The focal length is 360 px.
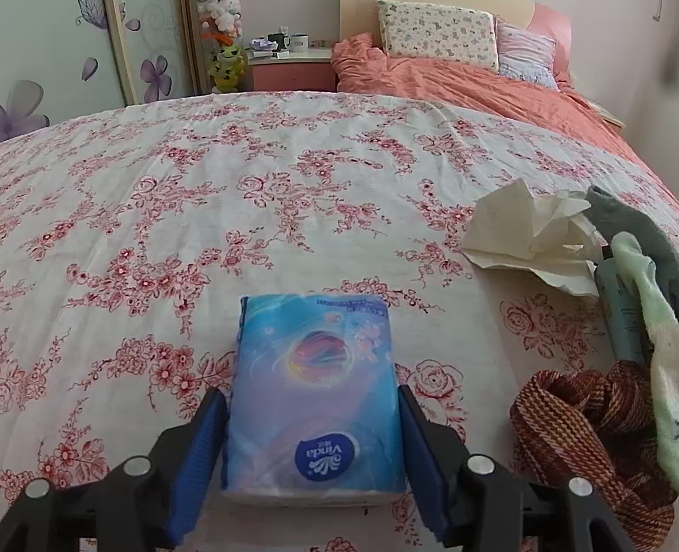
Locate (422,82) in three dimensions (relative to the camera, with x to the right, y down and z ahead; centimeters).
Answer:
(34.3, -78.2, 127.7)

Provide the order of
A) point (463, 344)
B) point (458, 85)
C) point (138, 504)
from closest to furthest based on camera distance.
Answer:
point (138, 504) < point (463, 344) < point (458, 85)

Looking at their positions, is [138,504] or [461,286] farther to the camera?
[461,286]

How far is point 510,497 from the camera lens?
0.194 feet

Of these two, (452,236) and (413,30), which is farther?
(413,30)

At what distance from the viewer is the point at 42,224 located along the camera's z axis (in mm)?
189

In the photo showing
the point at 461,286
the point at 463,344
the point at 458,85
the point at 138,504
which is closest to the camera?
the point at 138,504

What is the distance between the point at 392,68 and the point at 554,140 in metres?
1.292

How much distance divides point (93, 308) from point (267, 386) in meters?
0.105

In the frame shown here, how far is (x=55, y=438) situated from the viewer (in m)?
0.097

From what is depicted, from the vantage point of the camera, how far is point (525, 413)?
10.5 cm

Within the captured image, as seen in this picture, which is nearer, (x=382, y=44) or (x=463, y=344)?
(x=463, y=344)

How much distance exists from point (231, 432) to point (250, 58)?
1.934 meters

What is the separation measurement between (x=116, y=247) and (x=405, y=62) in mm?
1696

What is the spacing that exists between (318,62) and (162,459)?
1.846m

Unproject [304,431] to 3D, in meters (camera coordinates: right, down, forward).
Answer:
(-0.010, 0.044, 0.094)

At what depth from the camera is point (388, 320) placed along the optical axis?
0.126 metres

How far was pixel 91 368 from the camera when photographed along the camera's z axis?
12.1 cm

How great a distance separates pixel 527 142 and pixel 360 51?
1.479m

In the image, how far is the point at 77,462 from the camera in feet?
0.304

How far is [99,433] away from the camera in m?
0.103

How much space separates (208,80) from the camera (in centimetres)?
180.7

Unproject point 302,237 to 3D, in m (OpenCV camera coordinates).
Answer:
(-0.019, -0.020, 0.182)
